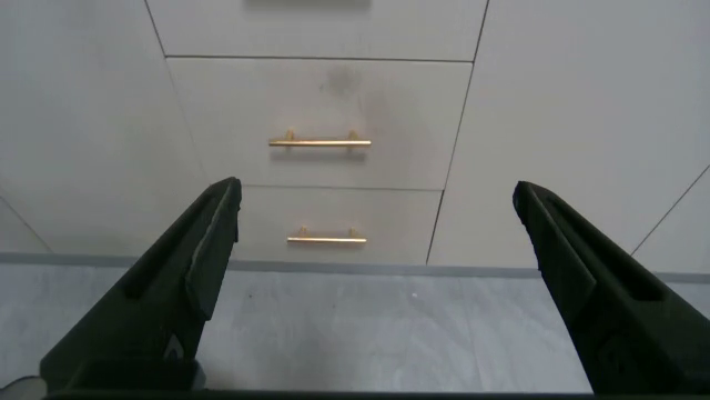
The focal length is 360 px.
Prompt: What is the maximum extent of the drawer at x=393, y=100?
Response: 38.9 cm

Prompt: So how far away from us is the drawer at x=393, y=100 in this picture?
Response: 48.9 cm

